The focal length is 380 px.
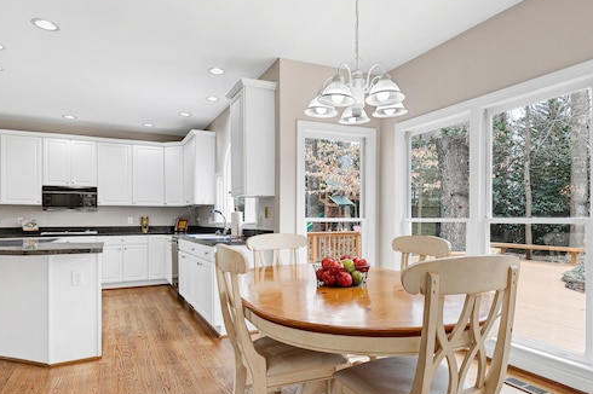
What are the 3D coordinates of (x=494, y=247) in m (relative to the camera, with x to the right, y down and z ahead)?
(1.62, 0.42, 3.14)

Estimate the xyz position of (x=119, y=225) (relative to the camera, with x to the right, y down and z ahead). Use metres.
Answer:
(-3.12, 0.51, 6.71)

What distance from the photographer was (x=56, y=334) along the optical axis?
2.93m

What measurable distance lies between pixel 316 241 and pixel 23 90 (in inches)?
157

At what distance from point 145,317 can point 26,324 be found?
59.1 inches

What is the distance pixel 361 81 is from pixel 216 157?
4.21 m

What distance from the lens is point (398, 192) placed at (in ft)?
13.2

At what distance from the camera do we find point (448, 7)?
3.00 metres

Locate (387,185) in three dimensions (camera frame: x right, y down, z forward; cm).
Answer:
(98, -12, 415)

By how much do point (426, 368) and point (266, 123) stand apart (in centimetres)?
312

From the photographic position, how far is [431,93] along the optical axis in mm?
3690

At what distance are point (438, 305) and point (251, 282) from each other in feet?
3.76

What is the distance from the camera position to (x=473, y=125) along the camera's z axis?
3274 millimetres

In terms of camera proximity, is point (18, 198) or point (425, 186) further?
point (18, 198)

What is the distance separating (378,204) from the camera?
425 cm

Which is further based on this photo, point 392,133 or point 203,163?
point 203,163

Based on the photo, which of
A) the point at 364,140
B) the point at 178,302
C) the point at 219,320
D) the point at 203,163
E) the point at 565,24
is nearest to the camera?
the point at 565,24

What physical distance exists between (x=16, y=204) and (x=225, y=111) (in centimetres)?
362

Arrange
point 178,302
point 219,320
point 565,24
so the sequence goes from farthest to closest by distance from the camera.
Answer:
point 178,302 > point 219,320 > point 565,24

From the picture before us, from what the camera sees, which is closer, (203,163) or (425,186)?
(425,186)

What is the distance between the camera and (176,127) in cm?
665

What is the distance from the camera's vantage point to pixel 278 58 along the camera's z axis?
3.86m

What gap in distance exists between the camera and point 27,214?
20.1 ft
